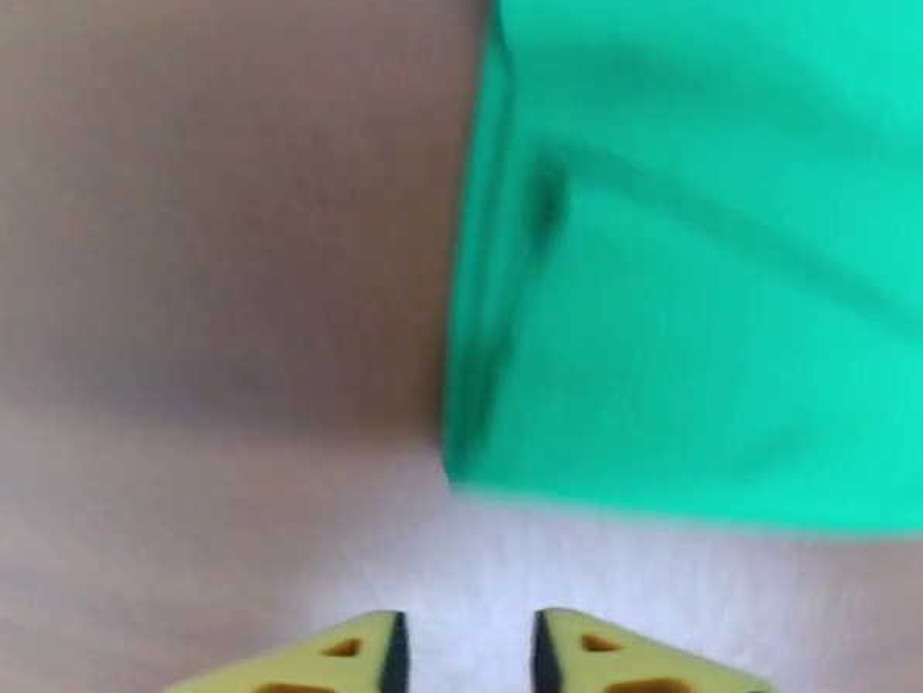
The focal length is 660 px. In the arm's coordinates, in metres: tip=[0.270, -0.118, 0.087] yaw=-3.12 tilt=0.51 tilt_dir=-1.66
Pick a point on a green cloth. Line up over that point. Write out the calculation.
Green cloth: pixel (754, 281)
Going straight down, the gripper lands at: (471, 495)
Error right in the picture ≈ 0.078 m
Error up in the picture ≈ 0.057 m
Picture right, in the arm's axes = (cos(yaw), sin(yaw)) = (cos(-3.12), sin(-3.12)) = (-1.000, -0.022)
Picture up, in the arm's axes = (-sin(yaw), cos(yaw)) = (0.022, -1.000)
Move = error right × picture right + error up × picture up = 0.078 × (-1.000, -0.022) + 0.057 × (0.022, -1.000) = (-0.077, -0.059) m
Target = tip + move = (0.270, -0.118) + (-0.077, -0.059) = (0.193, -0.177) m
Length of the move = √((-0.077)² + (-0.059)²) = 0.097 m
Lined up before moving (within 0.02 m)? 0.097 ≥ 0.02, so no
